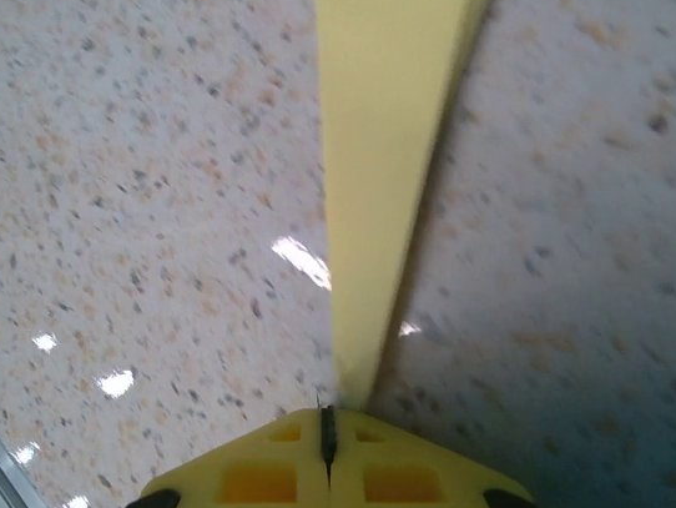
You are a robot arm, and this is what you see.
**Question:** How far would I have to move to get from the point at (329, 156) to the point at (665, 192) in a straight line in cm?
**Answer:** 5.2cm

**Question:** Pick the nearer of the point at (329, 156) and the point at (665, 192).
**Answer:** the point at (665, 192)

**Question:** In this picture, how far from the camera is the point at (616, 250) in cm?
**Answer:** 6.9cm

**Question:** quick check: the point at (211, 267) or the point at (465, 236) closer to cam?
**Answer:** the point at (465, 236)

